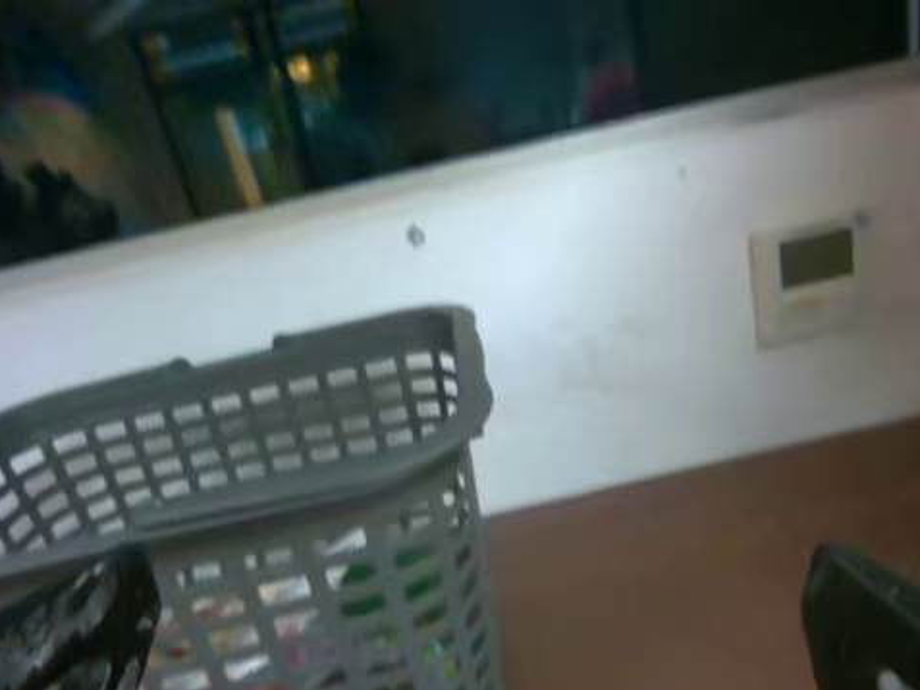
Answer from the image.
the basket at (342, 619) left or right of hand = left
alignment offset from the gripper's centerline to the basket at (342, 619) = 3 in left; 8 in down
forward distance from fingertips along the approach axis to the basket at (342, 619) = 7 in
